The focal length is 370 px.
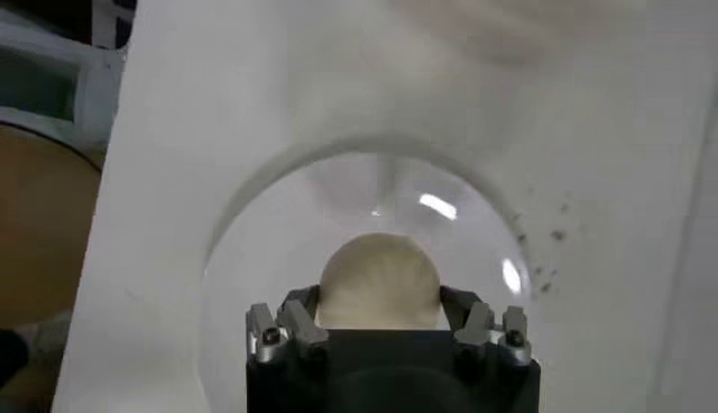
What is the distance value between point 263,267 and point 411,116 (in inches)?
7.97

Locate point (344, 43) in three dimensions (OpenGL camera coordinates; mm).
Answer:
(-17, 160, -355)

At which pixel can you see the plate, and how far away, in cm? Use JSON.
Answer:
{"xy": [281, 225], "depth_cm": 33.6}

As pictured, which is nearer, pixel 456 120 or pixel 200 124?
pixel 200 124

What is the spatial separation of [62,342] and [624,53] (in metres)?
1.341

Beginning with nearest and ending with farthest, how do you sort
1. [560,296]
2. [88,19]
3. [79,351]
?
[79,351], [560,296], [88,19]

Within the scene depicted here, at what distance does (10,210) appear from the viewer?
39.98 inches

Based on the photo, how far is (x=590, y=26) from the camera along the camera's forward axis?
0.391 meters

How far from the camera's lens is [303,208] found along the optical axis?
339mm

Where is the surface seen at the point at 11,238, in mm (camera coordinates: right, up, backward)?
(-969, -76, -1018)

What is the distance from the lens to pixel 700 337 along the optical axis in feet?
1.320

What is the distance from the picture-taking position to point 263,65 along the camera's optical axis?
34.5cm

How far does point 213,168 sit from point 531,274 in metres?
0.335

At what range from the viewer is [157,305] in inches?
13.27

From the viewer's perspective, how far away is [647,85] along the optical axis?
403mm

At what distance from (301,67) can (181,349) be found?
0.933 ft

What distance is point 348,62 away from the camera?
0.356m

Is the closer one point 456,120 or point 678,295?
point 456,120
